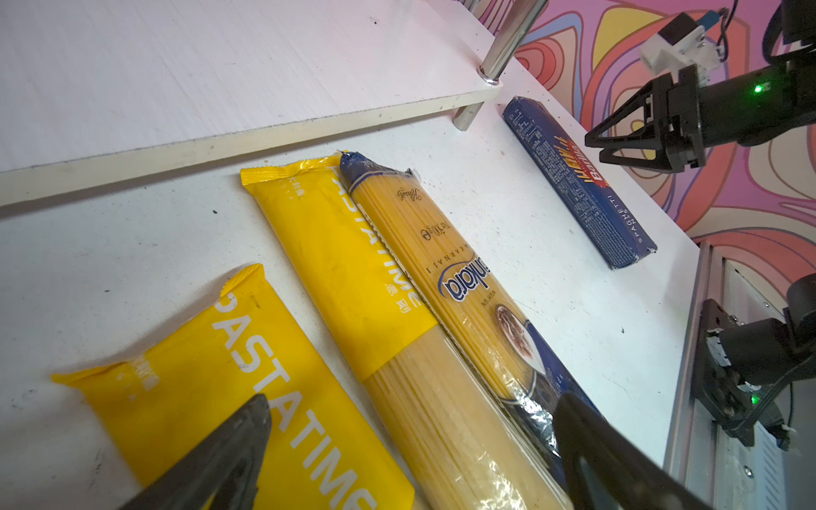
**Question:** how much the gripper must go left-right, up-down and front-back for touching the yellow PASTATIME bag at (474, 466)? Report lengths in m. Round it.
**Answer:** Move the gripper 0.04 metres right, 0.08 metres down and 0.03 metres forward.

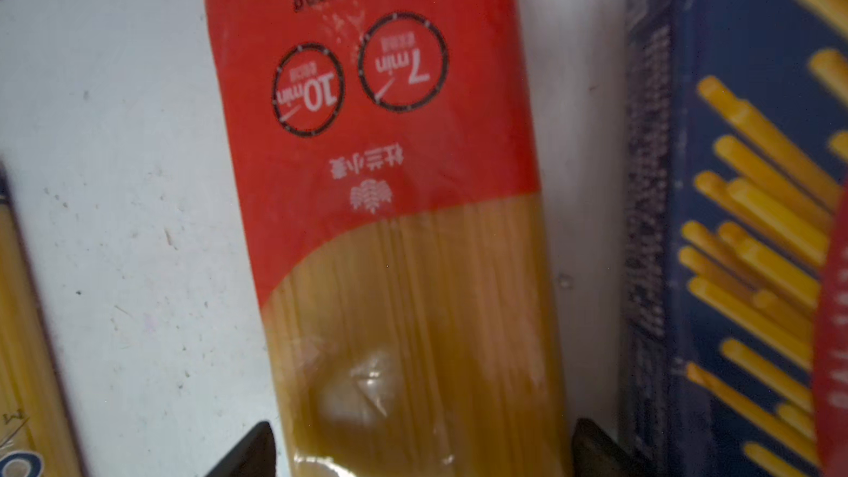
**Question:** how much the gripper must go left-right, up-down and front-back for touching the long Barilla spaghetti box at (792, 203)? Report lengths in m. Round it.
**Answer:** Move the gripper 0.06 metres right, 0.06 metres up and 0.01 metres back.

